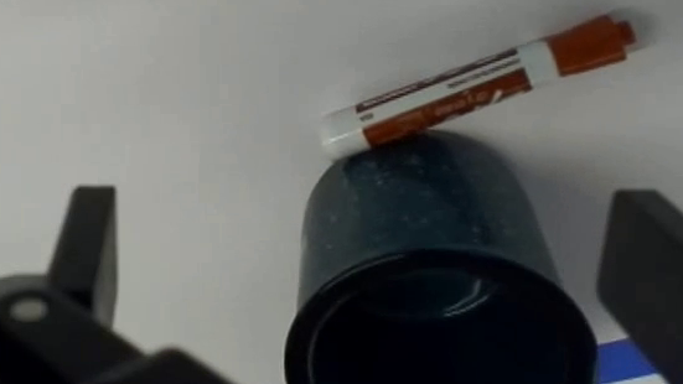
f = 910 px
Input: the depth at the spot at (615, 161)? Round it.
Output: It's roughly 38 centimeters from the lens.
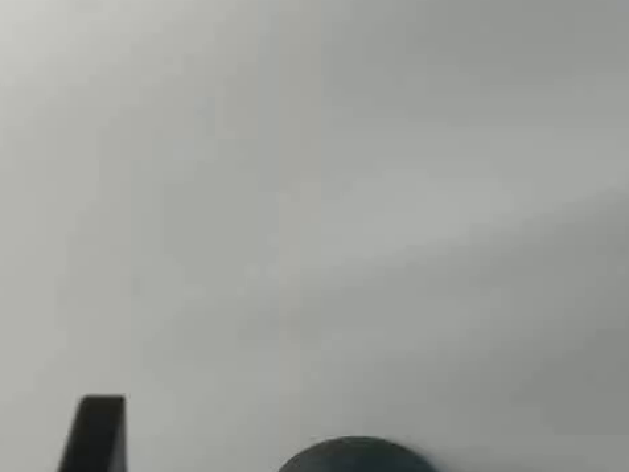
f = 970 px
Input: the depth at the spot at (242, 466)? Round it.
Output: It's roughly 47 centimeters from the lens.
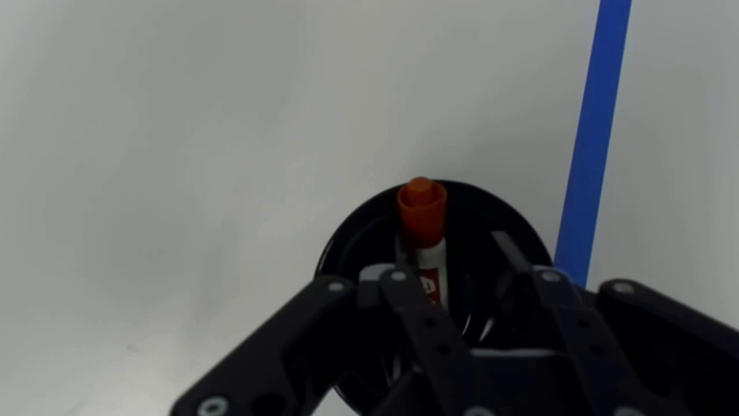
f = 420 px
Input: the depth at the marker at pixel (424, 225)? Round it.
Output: It's roughly 16 centimeters from the lens.
